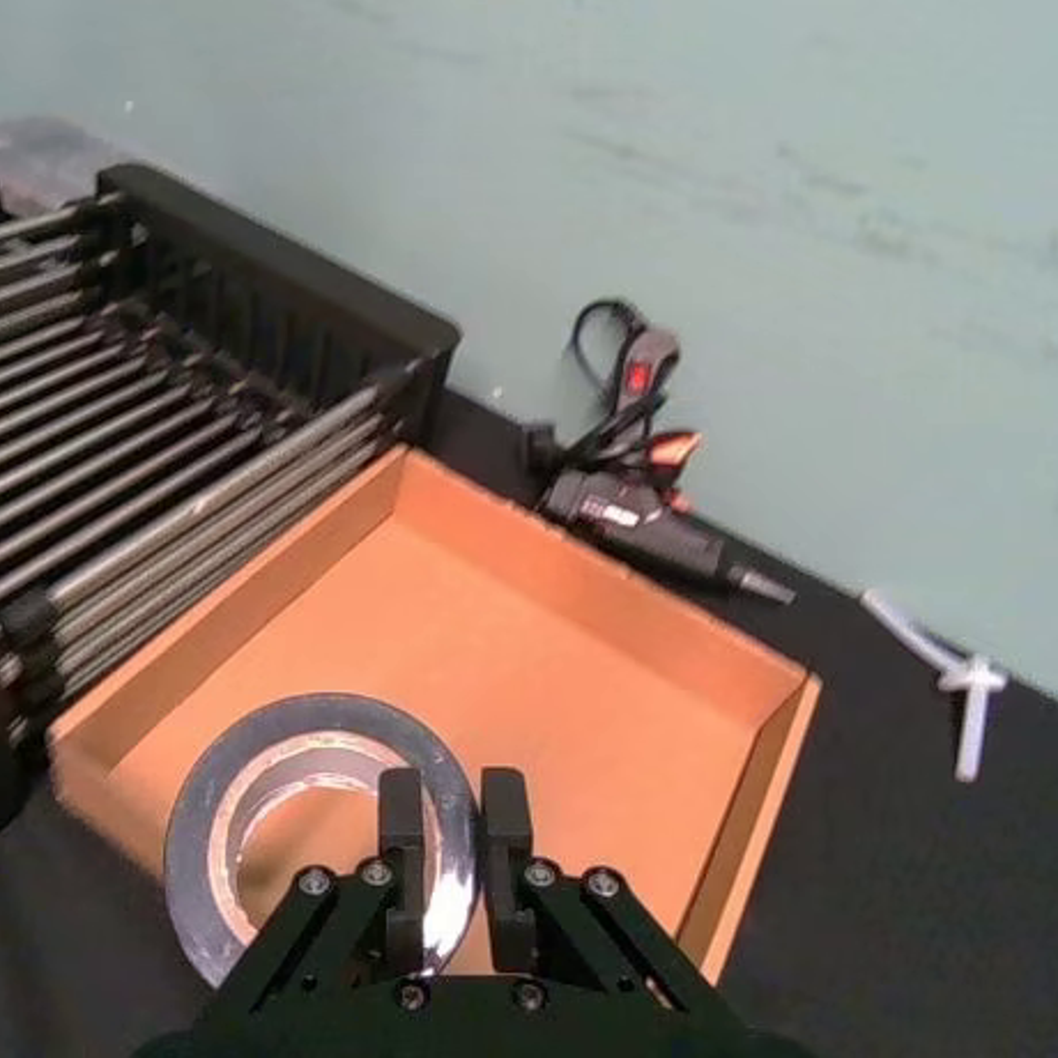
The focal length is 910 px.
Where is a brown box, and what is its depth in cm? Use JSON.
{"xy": [422, 596], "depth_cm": 39.7}
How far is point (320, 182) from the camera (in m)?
0.51
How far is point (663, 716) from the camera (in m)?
0.37
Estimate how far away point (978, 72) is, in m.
0.32
